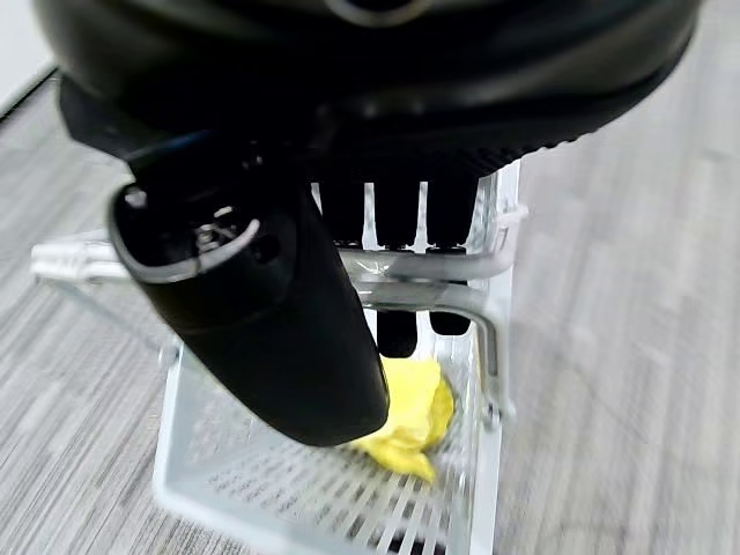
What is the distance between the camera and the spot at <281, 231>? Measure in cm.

approximately 5.9 centimetres

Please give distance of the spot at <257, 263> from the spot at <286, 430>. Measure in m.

approximately 0.051 metres

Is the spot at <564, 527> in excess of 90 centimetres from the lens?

no

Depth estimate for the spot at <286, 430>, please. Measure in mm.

approximately 88 millimetres

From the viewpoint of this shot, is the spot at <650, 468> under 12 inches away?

no

